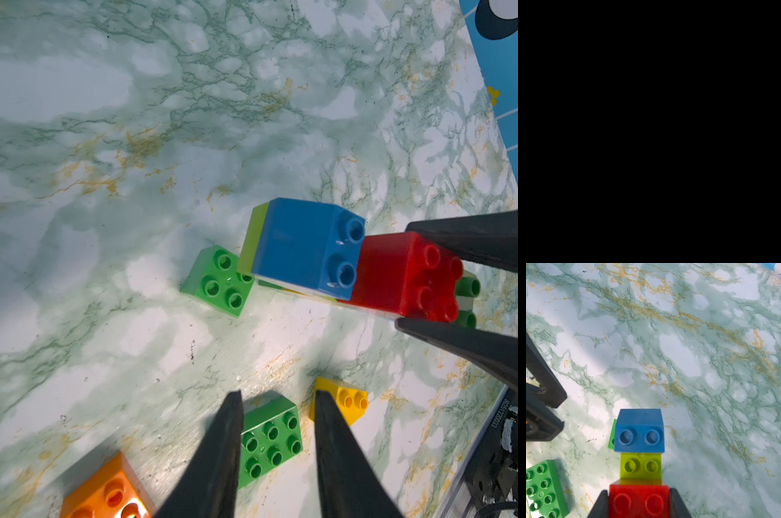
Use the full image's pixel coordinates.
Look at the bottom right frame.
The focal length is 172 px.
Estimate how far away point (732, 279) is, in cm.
31.2
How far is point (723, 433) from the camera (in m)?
0.230
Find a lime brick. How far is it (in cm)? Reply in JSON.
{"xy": [640, 466], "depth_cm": 10.6}
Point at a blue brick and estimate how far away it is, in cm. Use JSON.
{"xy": [638, 429], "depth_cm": 10.5}
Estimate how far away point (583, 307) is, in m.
0.288
